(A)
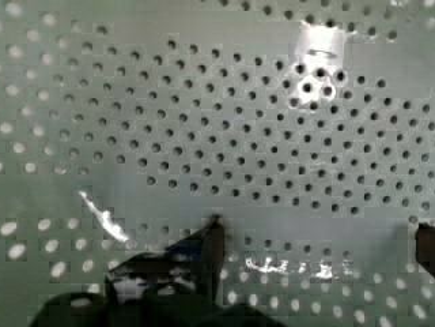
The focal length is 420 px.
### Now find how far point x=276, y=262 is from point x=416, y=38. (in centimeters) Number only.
10.9

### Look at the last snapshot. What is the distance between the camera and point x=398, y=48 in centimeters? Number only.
16.9

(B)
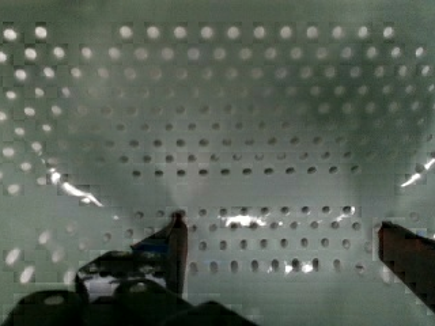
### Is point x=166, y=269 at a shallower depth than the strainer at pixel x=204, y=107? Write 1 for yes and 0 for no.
1

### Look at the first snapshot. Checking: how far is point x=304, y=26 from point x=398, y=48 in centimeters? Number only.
3.9

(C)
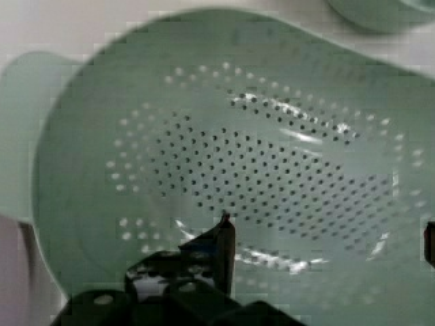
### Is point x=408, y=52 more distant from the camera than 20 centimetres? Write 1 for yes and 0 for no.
1

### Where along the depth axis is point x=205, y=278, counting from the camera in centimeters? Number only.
10.9

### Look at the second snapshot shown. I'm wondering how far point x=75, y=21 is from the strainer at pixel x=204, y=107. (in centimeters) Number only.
6.2

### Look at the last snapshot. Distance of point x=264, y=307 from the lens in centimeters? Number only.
8.7

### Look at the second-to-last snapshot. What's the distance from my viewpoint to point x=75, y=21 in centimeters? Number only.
16.4

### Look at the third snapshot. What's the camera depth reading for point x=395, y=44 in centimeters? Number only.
28.4

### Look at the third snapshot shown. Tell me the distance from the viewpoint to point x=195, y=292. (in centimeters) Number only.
10.2

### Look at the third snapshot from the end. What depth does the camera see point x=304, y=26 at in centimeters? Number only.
17.0

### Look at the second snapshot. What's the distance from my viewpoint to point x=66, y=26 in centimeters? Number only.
16.4

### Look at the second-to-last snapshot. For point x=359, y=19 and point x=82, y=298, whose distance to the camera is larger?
point x=359, y=19

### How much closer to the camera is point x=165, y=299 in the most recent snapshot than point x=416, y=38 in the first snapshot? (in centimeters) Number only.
6.2

